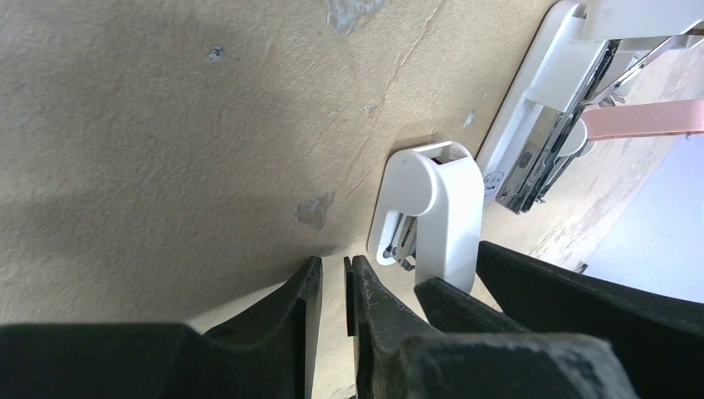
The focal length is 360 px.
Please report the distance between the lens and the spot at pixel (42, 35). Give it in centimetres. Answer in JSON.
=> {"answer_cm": 6.3}
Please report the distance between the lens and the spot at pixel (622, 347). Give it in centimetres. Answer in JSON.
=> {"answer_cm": 12.4}
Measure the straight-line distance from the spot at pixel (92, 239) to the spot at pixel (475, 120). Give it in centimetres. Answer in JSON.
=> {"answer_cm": 15.4}
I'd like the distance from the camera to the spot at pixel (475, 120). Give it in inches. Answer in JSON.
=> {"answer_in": 6.6}
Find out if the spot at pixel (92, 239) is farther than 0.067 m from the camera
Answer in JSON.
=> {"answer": true}
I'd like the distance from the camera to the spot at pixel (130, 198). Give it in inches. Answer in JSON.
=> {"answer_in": 3.5}
